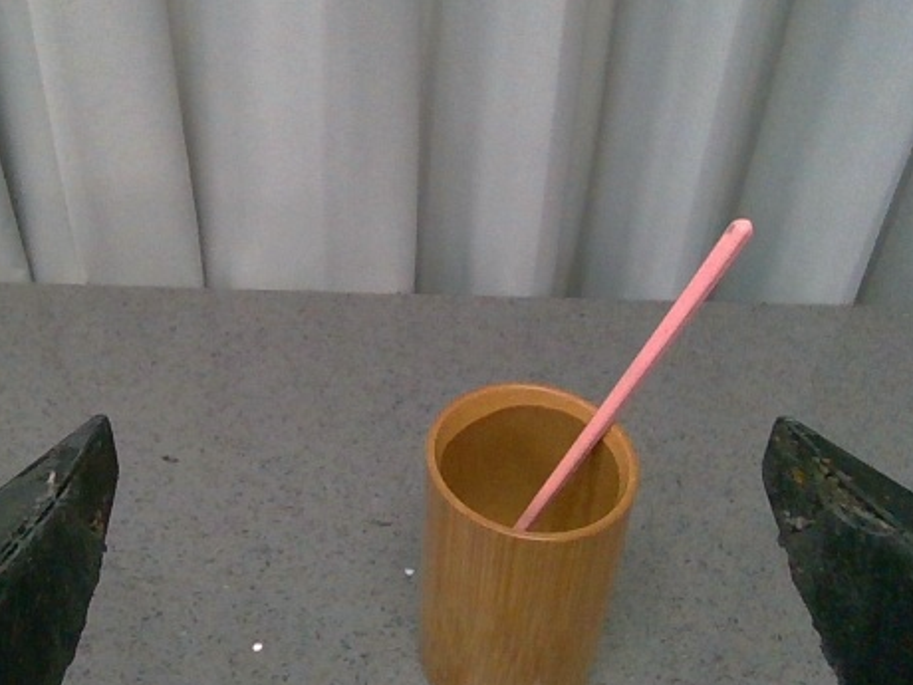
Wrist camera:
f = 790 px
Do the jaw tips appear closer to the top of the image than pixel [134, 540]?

Yes.

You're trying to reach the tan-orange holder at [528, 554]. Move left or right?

Right.

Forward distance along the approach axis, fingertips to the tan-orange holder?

About 116 mm.

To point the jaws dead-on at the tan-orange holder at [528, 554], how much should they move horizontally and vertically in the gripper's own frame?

52 mm right and 163 mm down.

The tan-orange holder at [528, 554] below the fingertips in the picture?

Yes.

